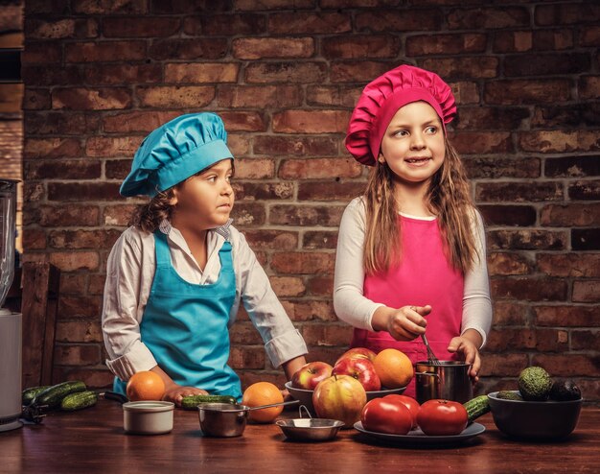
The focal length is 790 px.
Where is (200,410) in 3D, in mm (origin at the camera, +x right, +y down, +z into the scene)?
(-177, 309, 1407)

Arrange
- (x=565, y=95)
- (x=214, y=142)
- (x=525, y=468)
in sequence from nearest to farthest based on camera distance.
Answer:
(x=525, y=468), (x=214, y=142), (x=565, y=95)

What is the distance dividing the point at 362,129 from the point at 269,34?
2.69 feet

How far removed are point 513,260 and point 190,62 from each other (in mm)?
1412

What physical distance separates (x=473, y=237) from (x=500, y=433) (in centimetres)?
92

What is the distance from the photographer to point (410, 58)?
2908 millimetres

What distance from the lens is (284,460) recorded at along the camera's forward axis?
1244mm

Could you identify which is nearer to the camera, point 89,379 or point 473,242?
point 473,242

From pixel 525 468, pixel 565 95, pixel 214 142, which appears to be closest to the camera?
pixel 525 468

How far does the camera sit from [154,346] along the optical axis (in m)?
2.17

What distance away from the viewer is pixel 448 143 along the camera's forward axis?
7.73 feet

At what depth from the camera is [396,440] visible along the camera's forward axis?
131 cm

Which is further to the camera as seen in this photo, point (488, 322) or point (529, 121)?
point (529, 121)

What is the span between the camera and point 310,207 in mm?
2924

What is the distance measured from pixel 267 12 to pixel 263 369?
4.41 feet

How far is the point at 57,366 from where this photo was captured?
3.02 meters

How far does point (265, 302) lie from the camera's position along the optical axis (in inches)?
91.2

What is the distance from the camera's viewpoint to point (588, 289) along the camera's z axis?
2840 millimetres

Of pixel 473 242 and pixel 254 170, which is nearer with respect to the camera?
pixel 473 242

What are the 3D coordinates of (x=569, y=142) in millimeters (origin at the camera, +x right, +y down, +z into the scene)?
(975, -341, 2844)

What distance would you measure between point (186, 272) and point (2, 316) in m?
0.77

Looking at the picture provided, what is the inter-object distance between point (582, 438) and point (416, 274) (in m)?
0.90

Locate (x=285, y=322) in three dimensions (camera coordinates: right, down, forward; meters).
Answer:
(-0.04, 0.25, 2.29)
